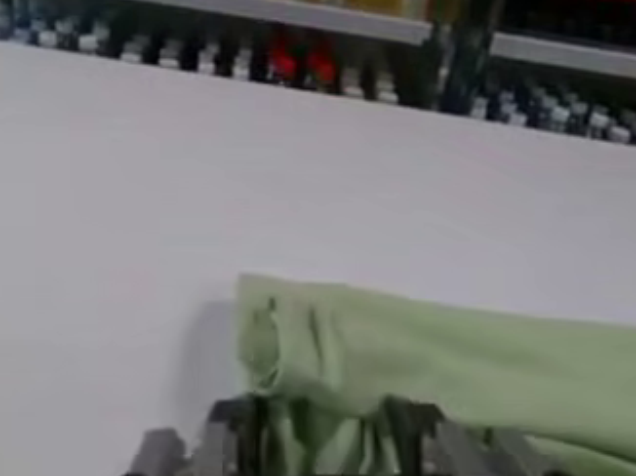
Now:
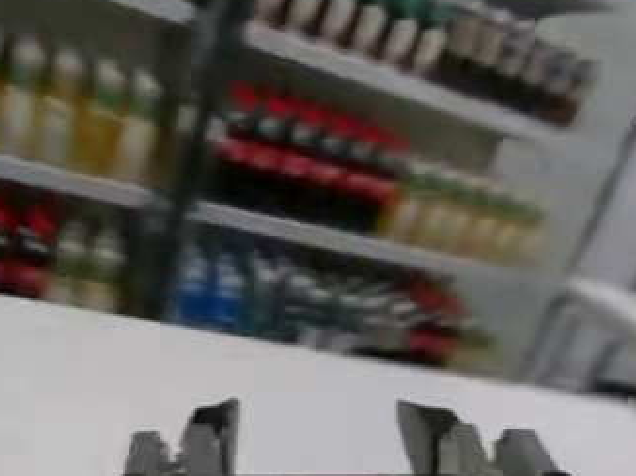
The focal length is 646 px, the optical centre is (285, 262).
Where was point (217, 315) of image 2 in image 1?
hidden
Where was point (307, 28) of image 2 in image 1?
out of view
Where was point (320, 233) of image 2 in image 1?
[629, 59]
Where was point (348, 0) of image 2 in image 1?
out of view
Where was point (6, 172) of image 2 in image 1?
[292, 17]
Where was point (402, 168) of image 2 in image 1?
out of view
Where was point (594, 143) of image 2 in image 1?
out of view
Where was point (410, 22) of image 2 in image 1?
out of view
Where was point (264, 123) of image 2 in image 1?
out of view
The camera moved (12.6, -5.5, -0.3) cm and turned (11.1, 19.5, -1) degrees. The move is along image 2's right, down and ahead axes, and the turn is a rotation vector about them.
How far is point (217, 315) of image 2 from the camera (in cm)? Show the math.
In image 1: hidden, so can't triangulate
Depth ≈ 139.9 cm
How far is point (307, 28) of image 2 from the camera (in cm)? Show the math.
In image 1: out of view, so can't triangulate
Depth ≈ 129.4 cm
